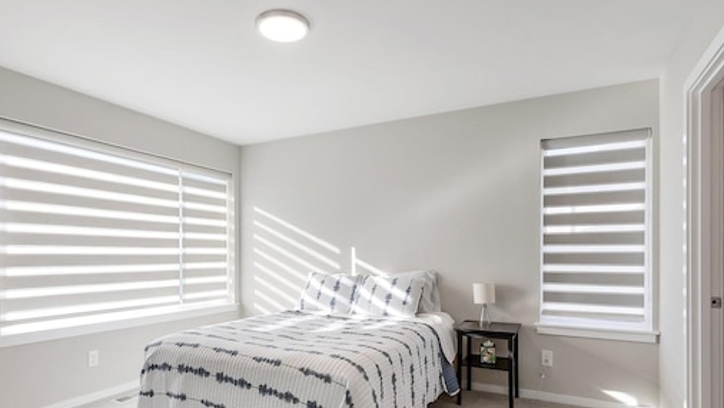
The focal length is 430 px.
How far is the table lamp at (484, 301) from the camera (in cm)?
345.3
